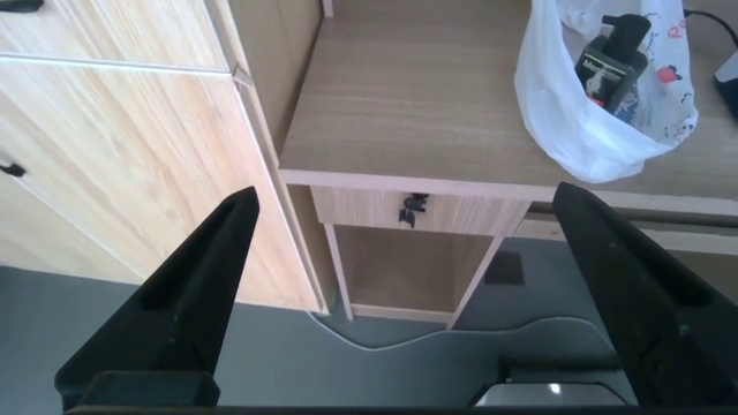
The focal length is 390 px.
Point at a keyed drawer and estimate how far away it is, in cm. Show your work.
Position in the image: (467, 214)
Opposite edges: (316, 205), (520, 218)
Span in pixels = √((520 − 316)² + (218 − 205)²) = 204 px
Actual span ≈ 27.4 cm
Distance from the camera = focal length × actual span / span in pixels = 390 × 27.4 / 204 = 52.4 cm
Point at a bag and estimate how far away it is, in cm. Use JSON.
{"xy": [601, 143], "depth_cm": 37.2}
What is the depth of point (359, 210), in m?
0.527
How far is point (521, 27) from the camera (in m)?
0.599
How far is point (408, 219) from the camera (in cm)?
50.6
